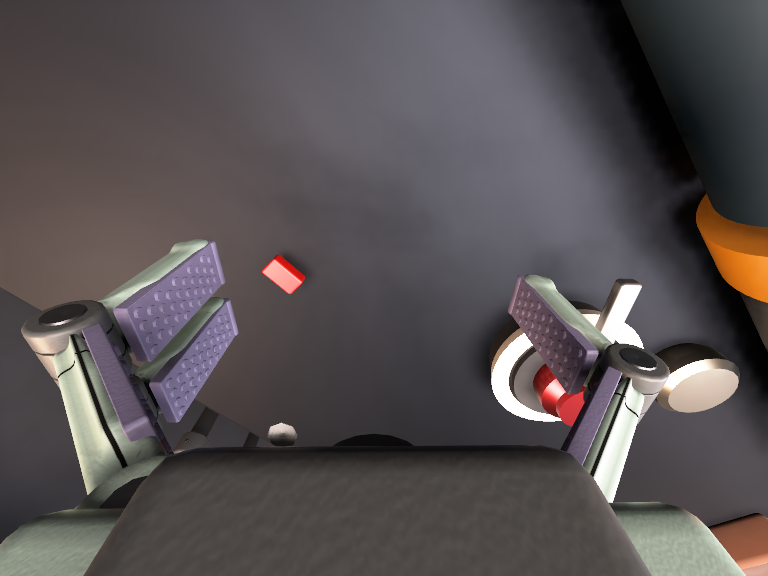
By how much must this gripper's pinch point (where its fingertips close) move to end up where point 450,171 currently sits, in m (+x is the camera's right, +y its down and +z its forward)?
(0.053, -0.085, 0.091)

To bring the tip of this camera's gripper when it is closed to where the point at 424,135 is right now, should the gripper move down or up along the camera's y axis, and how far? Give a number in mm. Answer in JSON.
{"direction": "up", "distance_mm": 106}

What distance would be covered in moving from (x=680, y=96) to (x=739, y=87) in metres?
0.024

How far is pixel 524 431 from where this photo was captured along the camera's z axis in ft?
1.188

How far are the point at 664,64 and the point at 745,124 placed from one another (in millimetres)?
45

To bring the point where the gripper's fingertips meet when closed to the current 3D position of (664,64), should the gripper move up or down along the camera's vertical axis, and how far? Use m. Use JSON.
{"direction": "up", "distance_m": 0.108}

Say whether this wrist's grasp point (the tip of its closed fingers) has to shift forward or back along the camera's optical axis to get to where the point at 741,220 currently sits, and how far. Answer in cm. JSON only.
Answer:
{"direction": "forward", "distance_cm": 4.5}

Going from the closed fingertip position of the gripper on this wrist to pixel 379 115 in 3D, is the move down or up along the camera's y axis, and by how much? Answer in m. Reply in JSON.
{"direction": "up", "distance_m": 0.116}

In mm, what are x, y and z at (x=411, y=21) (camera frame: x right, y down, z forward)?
(16, -157, 183)

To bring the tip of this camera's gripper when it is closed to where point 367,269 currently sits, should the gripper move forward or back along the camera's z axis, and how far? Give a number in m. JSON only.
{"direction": "forward", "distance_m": 0.131}

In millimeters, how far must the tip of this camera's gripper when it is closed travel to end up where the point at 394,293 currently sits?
142

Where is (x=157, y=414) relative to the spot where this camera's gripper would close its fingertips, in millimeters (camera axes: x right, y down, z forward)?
(-66, 38, -35)

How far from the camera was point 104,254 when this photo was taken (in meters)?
0.262

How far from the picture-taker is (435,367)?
0.316 meters

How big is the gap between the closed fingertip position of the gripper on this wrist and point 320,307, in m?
0.160

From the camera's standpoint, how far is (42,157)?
0.737 feet

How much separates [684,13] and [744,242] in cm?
13.6

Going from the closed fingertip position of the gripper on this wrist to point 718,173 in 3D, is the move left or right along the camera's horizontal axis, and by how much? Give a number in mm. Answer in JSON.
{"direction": "right", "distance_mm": 185}

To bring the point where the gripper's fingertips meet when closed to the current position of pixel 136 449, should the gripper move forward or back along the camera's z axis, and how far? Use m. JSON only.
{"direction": "back", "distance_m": 0.082}

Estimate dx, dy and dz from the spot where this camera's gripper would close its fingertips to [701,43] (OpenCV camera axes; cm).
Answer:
(13.8, -10.4, -0.3)
